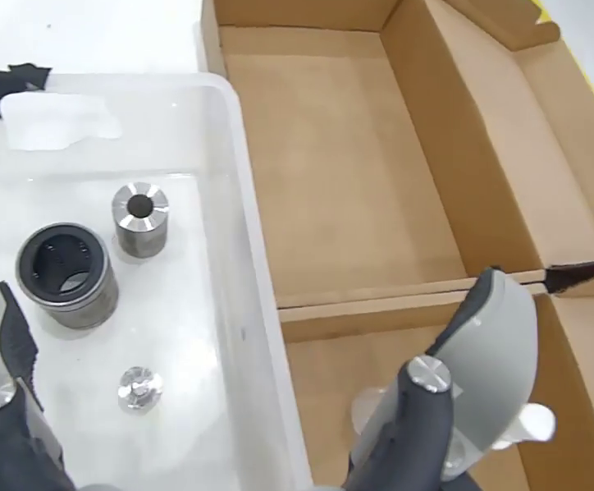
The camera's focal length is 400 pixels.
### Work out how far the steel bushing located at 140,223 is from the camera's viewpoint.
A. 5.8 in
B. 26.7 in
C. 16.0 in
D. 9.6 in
D

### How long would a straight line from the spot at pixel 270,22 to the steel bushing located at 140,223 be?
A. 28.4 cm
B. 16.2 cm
A

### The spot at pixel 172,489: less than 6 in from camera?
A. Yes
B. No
B

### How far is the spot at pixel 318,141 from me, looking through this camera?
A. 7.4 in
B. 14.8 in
B

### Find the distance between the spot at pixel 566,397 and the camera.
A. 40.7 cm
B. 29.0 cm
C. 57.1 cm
B

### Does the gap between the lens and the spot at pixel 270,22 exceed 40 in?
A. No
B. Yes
A

